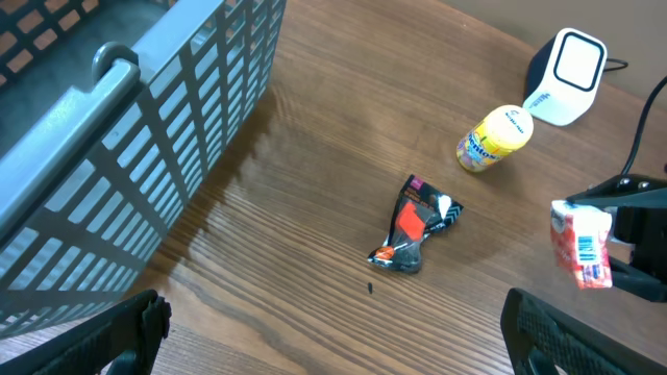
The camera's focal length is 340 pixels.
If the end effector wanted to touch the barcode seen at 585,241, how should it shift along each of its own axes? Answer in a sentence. The gripper should go 20.7 cm right, 8.8 cm down and 15.8 cm forward.
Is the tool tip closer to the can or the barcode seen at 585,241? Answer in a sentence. The barcode sits closer.
